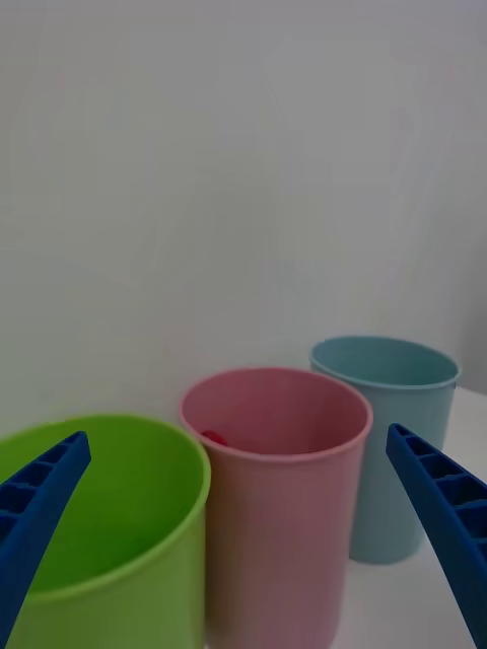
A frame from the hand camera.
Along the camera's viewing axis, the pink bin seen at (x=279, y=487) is 27.7 cm out.
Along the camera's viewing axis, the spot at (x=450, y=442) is 67.7 cm out.
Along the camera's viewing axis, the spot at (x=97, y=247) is 37.2 cm out.
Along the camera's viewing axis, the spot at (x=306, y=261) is 54.3 cm out.
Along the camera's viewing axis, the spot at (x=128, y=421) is 32.3 cm out.
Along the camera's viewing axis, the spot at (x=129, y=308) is 40.3 cm out.
